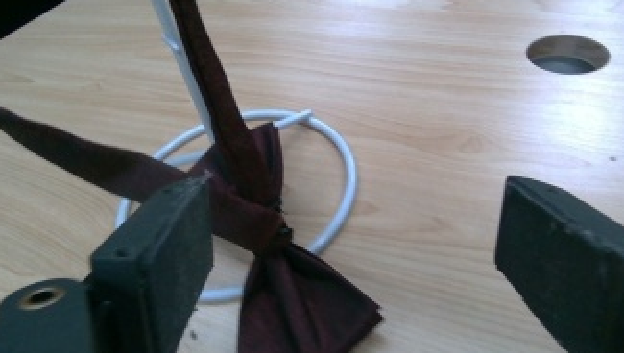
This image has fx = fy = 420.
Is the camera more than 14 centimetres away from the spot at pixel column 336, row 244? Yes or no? yes
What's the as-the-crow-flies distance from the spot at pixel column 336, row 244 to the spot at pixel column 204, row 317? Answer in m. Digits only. 0.069
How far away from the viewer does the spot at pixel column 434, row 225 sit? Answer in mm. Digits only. 198
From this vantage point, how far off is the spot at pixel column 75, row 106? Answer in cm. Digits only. 33.5
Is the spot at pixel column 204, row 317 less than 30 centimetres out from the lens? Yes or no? yes
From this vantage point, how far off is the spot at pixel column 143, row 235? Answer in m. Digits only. 0.072
